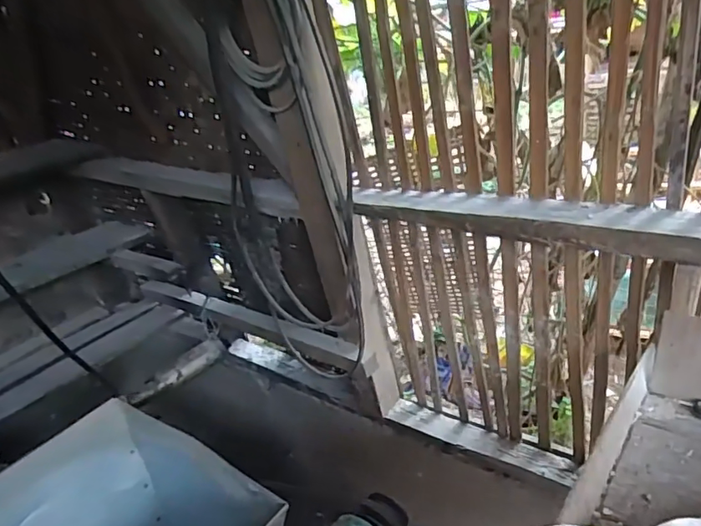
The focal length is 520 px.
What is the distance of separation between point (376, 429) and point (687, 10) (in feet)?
3.867

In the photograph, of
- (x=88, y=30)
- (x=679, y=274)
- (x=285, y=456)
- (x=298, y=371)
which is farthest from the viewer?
(x=285, y=456)

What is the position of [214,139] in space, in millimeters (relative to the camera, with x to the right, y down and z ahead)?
(-320, -294, 1378)

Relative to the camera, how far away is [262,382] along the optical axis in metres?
1.699

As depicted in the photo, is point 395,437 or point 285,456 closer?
point 395,437

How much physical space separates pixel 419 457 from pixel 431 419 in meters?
0.127

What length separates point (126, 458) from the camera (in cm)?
57.7

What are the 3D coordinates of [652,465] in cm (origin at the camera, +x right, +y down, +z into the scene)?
(43.4, 29.0, 67.0)

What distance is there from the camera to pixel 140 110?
1404mm

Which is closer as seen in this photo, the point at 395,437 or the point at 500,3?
the point at 500,3

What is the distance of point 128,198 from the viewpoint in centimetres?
178.4

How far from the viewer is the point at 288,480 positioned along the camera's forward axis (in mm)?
1824

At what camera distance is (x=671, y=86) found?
690 mm

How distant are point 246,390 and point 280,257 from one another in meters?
0.600

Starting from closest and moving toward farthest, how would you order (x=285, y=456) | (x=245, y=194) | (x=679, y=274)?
(x=679, y=274) < (x=245, y=194) < (x=285, y=456)

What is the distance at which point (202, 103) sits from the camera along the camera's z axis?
1.309 m

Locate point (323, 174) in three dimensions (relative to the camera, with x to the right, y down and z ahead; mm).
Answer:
(-41, -156, 989)

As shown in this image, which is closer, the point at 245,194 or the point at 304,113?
the point at 304,113

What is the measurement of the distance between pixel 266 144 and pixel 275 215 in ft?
0.534

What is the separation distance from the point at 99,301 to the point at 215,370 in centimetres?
66.9

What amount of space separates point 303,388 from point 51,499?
3.472 ft

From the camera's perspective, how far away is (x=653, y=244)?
71.3 cm

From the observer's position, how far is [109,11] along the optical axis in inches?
48.45
